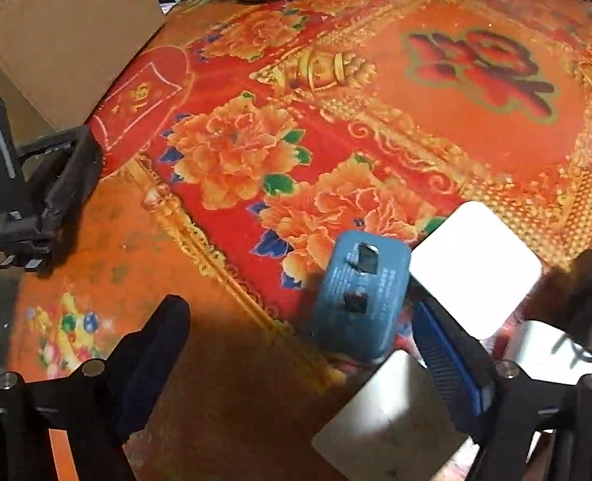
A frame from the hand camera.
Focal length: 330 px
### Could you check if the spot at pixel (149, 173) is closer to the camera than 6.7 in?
No

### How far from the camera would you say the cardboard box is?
The distance from the camera to the cardboard box is 7.5 in.

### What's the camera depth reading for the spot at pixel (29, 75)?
The spot at pixel (29, 75) sits 8.0 in from the camera.

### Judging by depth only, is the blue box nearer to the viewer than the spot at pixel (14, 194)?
Yes

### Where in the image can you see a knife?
I can't find the knife in this picture.

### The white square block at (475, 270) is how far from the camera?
The white square block at (475, 270) is at a depth of 5.2 in.

